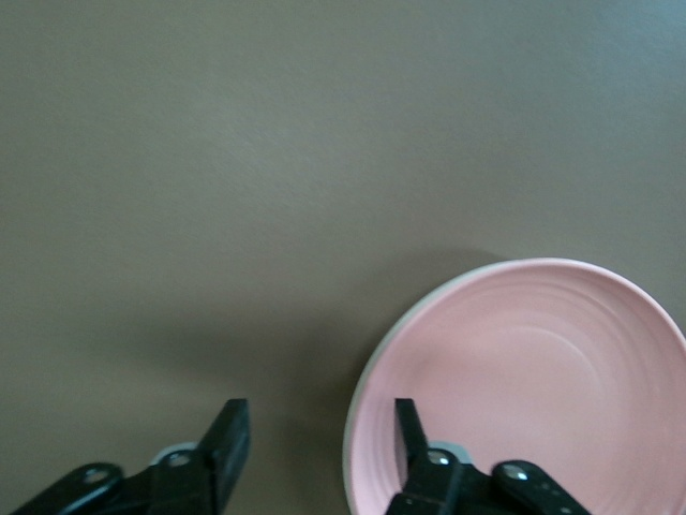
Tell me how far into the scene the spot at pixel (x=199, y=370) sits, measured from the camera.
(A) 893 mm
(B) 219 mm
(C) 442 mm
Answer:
(B) 219 mm
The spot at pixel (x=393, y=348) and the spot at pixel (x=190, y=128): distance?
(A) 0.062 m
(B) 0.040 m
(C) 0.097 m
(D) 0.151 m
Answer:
(D) 0.151 m
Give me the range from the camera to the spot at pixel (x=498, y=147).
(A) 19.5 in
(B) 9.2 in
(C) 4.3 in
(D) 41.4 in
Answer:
(B) 9.2 in
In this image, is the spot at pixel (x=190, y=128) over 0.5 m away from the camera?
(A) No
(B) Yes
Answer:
(A) No
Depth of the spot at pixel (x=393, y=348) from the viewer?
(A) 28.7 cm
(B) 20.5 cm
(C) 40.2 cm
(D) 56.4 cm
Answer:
(B) 20.5 cm
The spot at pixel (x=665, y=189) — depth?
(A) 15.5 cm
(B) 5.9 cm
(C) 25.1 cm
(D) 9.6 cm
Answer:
(C) 25.1 cm
